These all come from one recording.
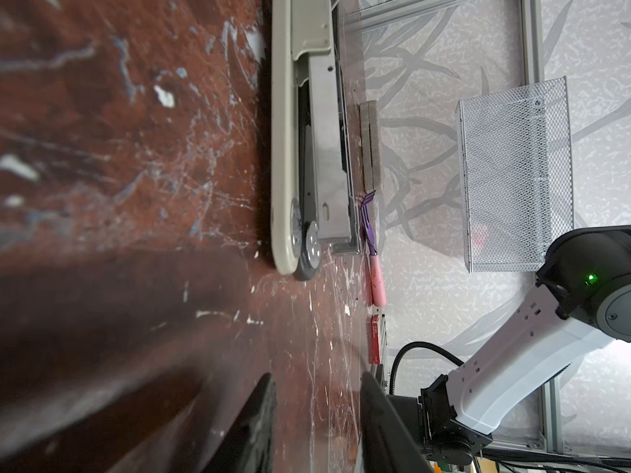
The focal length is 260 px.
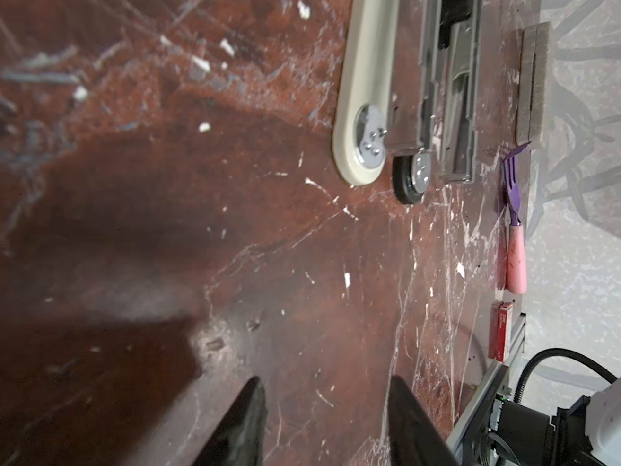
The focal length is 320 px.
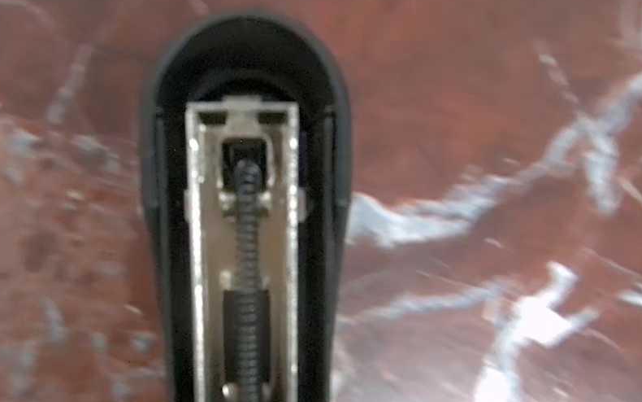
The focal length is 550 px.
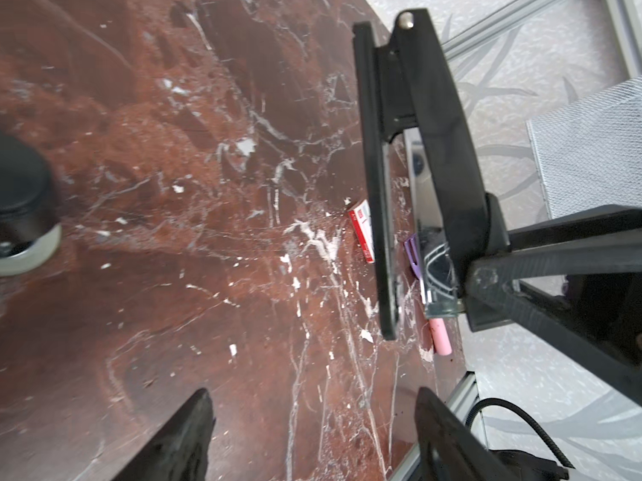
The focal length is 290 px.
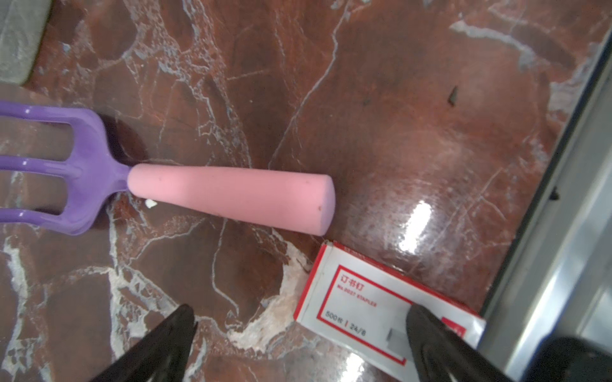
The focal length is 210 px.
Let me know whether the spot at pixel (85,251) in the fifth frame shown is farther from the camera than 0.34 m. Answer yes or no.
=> No.
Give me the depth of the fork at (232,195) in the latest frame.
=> Measured from the camera, the fork at (232,195) in the latest frame is 0.094 m away.
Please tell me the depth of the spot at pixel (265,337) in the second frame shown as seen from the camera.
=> The camera sees the spot at pixel (265,337) in the second frame shown at a depth of 0.125 m.
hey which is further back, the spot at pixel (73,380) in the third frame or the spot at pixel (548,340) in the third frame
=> Of the spot at pixel (73,380) in the third frame and the spot at pixel (548,340) in the third frame, the one sitting further away is the spot at pixel (548,340) in the third frame.
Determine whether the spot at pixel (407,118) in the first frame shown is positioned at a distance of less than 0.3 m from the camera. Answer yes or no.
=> No.
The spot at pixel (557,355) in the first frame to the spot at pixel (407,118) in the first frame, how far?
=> From the spot at pixel (557,355) in the first frame to the spot at pixel (407,118) in the first frame it is 0.568 m.
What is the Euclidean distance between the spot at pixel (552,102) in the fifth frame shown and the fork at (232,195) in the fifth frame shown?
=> The spot at pixel (552,102) in the fifth frame shown and the fork at (232,195) in the fifth frame shown sit about 0.142 m from each other.
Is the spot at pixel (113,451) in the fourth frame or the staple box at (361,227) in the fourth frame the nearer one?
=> Of the spot at pixel (113,451) in the fourth frame and the staple box at (361,227) in the fourth frame, nearest the camera position is the spot at pixel (113,451) in the fourth frame.
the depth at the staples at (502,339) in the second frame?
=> Relative to the camera, the staples at (502,339) in the second frame sits at a depth of 0.449 m.
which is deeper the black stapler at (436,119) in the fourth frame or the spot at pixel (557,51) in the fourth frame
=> Of the black stapler at (436,119) in the fourth frame and the spot at pixel (557,51) in the fourth frame, the more distant from the viewpoint is the spot at pixel (557,51) in the fourth frame.
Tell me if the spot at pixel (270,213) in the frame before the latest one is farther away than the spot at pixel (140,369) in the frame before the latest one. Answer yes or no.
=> Yes.
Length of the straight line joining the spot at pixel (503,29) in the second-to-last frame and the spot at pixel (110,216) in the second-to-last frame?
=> A straight line from the spot at pixel (503,29) in the second-to-last frame to the spot at pixel (110,216) in the second-to-last frame would be 0.856 m long.
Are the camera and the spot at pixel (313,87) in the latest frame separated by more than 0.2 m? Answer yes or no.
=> No.
